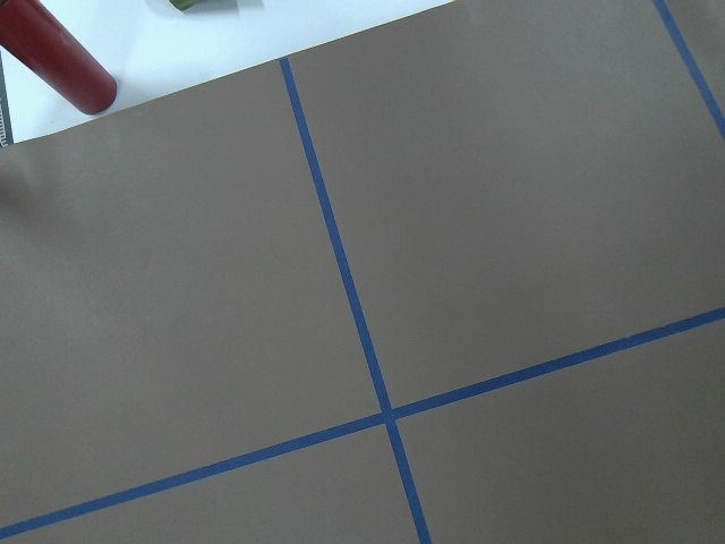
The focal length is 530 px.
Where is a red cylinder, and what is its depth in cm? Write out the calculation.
Position in the image: (57, 58)
Opposite edges: (35, 73), (71, 36)
Span in pixels = sqrt((71 - 35)**2 + (73 - 36)**2) = 52 px
Real span ~ 6.0 cm
Depth = focal length * real span / span in pixels = 530 * 6.0 / 52 = 61.2 cm
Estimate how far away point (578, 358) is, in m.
0.489
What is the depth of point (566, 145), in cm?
53.2
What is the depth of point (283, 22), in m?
0.708
